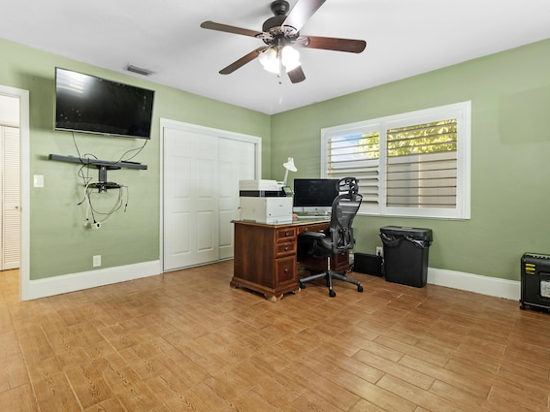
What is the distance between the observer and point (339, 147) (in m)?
4.57

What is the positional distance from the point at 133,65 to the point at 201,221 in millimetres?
2266

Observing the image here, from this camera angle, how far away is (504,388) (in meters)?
1.75

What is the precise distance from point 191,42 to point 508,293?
413cm

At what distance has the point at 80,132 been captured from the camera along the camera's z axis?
124 inches

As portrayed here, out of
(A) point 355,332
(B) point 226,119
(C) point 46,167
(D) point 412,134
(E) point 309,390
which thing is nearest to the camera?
(E) point 309,390

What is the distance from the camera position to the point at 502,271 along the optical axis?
10.7 ft

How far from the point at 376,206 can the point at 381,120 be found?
117cm

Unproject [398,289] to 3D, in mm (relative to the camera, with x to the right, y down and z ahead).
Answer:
(1421, 969, 3516)

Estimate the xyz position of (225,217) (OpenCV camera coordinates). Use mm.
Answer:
(-829, 194, 4883)

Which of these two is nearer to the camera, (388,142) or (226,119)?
(388,142)

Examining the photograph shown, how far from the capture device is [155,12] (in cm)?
240

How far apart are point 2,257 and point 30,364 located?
322cm

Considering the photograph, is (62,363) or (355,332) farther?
(355,332)

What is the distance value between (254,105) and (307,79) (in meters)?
1.35

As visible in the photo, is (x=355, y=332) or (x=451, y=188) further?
(x=451, y=188)

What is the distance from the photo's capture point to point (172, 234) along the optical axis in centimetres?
417

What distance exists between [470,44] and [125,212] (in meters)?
4.26

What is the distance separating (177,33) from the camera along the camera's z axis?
2.73 m

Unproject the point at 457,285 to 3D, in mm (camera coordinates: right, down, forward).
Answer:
(2096, 919, 3531)

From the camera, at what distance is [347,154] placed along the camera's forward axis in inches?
176

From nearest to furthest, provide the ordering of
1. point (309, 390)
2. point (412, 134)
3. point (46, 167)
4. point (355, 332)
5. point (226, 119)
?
1. point (309, 390)
2. point (355, 332)
3. point (46, 167)
4. point (412, 134)
5. point (226, 119)

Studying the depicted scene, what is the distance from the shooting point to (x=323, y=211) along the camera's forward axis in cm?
421
